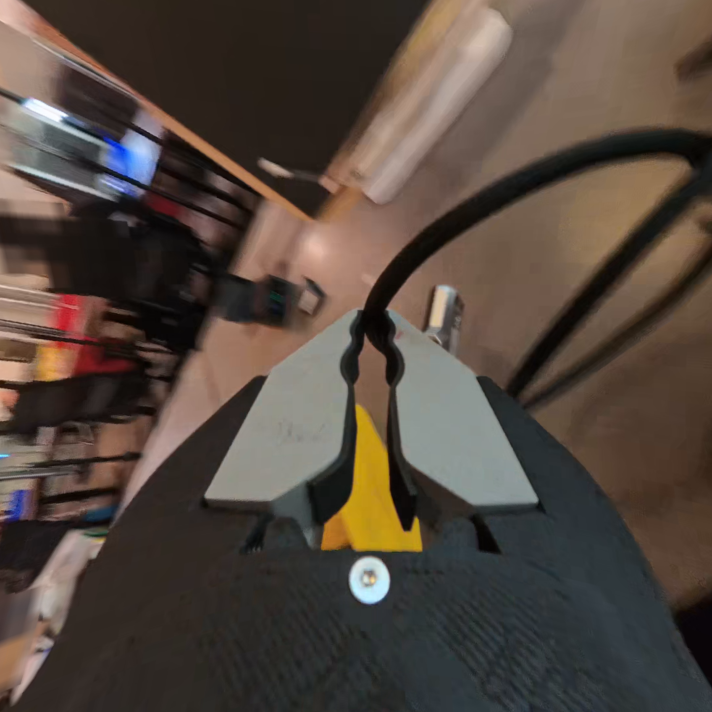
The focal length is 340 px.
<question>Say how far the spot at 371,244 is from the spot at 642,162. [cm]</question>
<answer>approximately 27.9 cm</answer>
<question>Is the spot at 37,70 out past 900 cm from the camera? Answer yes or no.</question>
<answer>no</answer>
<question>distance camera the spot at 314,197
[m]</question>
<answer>approximately 0.359 m</answer>
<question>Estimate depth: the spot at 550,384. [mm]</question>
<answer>approximately 266 mm</answer>
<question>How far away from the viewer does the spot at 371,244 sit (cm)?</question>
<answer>approximately 43.9 cm</answer>
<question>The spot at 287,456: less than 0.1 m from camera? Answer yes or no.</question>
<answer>yes</answer>
